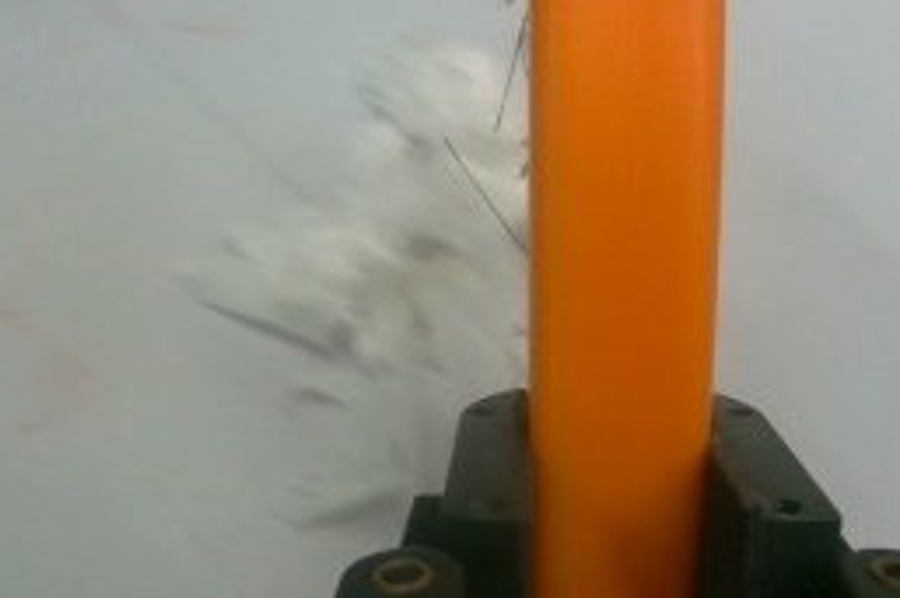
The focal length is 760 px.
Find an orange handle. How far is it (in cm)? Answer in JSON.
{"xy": [628, 50], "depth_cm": 8.1}
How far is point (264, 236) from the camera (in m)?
0.241
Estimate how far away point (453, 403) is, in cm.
21.5
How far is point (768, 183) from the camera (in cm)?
25.2
